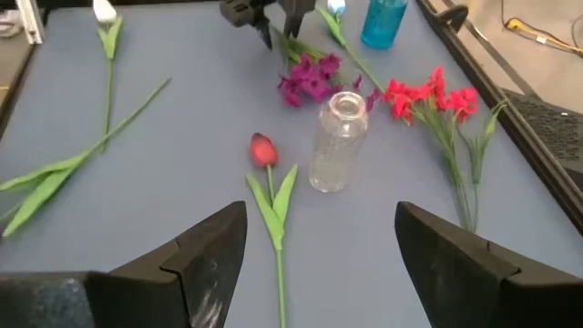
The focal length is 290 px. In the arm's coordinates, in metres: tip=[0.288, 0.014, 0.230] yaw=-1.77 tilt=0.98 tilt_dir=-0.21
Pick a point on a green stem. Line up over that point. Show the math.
Green stem: at (278, 251)
Spot straight below the gripper: (301, 318)
Gap right in the picture ≈ -0.027 m
Gap up in the picture ≈ 0.067 m
Picture right, in the arm's axes = (cos(yaw), sin(yaw)) = (cos(-1.77), sin(-1.77)) = (-0.198, -0.980)
Picture up, in the arm's axes = (-sin(yaw), cos(yaw)) = (0.980, -0.198)
Move = gap right × picture right + gap up × picture up = -0.027 × (-0.198, -0.980) + 0.067 × (0.980, -0.198) = (0.071, 0.013) m
New position = tip + move = (0.288, 0.014) + (0.071, 0.013) = (0.359, 0.027) m
Distance to move = √(0.071² + 0.013²) = 0.072 m
Lined up to begin with (within 0.02 m)? 0.072 ≥ 0.02, so no
